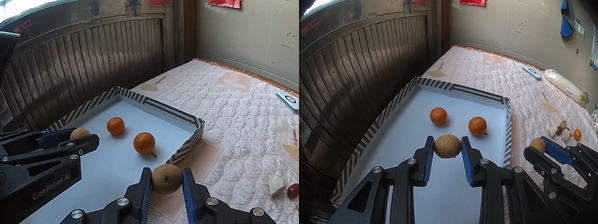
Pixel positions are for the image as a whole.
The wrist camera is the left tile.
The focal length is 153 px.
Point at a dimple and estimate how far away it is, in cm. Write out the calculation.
Location: (166, 179)
Edge pixels: (166, 163), (166, 194)
Size in pixels = 194 - 163 = 31 px
Real size: about 2.3 cm
Distance from the camera = focal length * real size / size in pixels = 153 * 2.3 / 31 = 11.4 cm
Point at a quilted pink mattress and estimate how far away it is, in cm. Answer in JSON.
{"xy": [237, 131], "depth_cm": 26.0}
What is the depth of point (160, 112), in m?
0.281
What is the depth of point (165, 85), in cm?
40.3
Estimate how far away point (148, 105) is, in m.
0.293
